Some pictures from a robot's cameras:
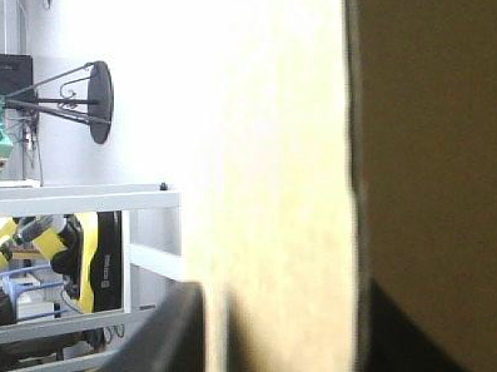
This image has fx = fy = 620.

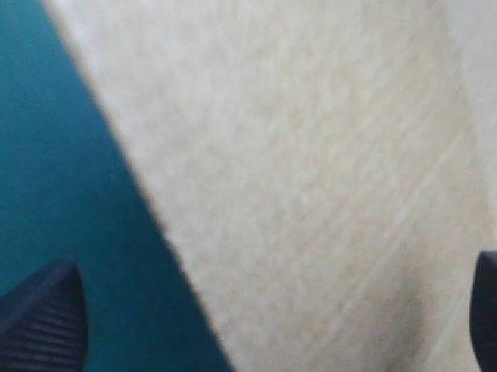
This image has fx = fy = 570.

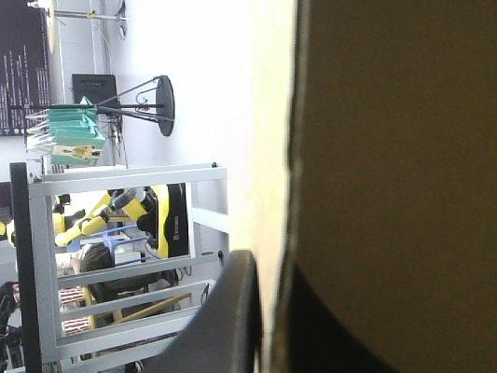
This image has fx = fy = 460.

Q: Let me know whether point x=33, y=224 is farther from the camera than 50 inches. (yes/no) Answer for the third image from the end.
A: yes
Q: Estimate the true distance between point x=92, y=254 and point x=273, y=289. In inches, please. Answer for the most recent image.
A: 100.8
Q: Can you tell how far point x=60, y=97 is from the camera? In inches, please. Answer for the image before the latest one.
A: 7.8
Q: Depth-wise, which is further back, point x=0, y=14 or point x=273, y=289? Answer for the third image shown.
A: point x=0, y=14
